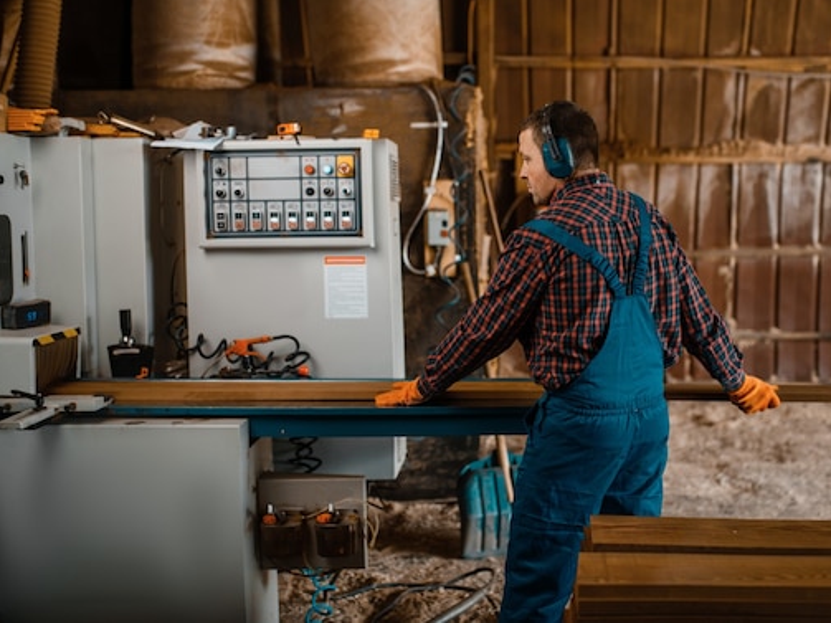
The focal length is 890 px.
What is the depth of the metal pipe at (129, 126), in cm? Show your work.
Opposite edges: (96, 114), (161, 138)
Actual size: about 23.8 cm
Apparent size = sqrt((161 - 96)^2 + (138 - 114)^2) = 69 px
Depth = focal length * actual size / apparent size = 890 * 23.8 / 69 = 307.0 cm
